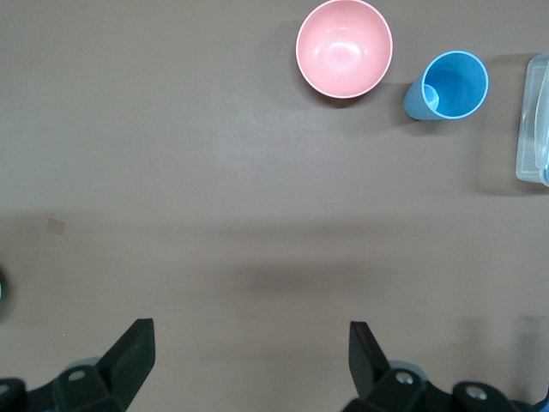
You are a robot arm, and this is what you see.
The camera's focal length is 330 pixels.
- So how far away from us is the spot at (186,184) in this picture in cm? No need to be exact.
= 55
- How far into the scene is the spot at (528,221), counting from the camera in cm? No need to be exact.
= 54
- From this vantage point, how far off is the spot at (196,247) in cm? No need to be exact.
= 56
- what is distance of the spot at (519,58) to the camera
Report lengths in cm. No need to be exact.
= 51
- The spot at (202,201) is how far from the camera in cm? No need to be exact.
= 55
